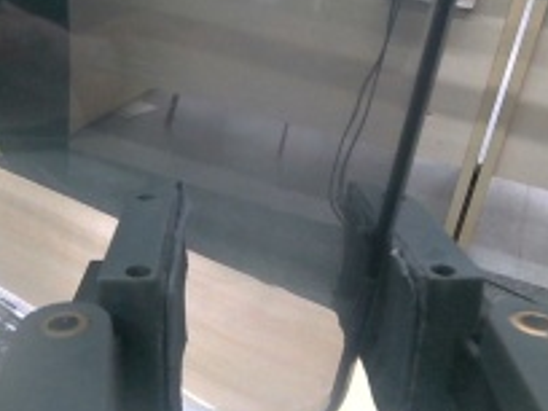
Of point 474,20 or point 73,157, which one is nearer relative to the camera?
point 73,157

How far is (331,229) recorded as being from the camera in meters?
0.090

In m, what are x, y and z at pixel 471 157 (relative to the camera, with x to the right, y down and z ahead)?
(0.421, -0.105, 1.302)

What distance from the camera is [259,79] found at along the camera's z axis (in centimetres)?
9.1

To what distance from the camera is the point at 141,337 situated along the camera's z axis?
7.2 centimetres

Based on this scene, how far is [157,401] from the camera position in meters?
0.075

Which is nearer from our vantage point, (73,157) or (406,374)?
(406,374)

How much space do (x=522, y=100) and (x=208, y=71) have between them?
1.237 metres

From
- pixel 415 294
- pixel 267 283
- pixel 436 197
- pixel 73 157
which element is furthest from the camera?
pixel 436 197

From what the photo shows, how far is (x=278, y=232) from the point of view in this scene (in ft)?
0.313

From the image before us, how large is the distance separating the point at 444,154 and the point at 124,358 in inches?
51.95

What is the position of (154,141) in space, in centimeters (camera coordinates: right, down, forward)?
(-2.3, -1.2, 11.0)

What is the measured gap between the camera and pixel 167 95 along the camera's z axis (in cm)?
10.3

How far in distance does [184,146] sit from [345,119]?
0.105 feet

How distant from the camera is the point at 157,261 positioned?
7.5 centimetres

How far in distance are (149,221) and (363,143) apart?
33 millimetres

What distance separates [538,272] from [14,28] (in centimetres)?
151.2

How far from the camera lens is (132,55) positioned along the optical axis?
0.106m

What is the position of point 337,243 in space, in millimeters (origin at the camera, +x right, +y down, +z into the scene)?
(9, 6, 91)

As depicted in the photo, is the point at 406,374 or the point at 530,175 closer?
the point at 406,374

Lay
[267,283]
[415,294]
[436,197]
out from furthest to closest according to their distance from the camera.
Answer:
[436,197]
[267,283]
[415,294]

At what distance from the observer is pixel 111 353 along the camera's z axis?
0.062 m
